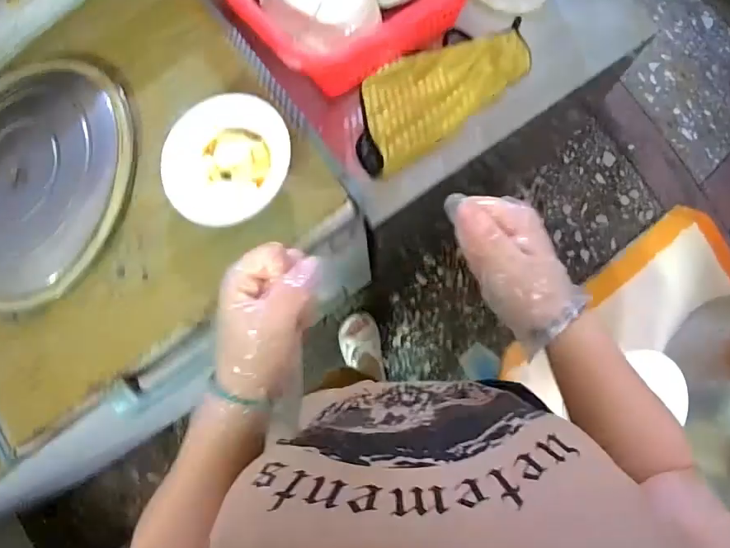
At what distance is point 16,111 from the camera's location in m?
0.660

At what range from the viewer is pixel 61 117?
2.167 feet

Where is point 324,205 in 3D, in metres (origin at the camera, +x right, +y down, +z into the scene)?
(-0.053, -0.091, 0.666)

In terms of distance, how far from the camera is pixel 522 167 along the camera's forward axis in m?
1.503

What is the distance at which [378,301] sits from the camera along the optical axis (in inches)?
58.33

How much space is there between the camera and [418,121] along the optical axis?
29.79 inches

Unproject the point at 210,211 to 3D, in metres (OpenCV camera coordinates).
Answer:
(-0.203, -0.080, 0.641)

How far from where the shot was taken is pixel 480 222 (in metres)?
0.343

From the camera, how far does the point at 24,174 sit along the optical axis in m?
0.643

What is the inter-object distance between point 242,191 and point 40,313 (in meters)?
0.364

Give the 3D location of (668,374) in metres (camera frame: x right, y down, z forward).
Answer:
(0.434, 0.149, 0.624)

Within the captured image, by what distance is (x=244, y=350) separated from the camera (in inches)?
12.73

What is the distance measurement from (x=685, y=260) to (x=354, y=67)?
0.707 meters

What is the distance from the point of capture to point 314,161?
672 millimetres

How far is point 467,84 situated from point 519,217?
49.2cm

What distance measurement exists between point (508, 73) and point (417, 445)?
0.661 meters
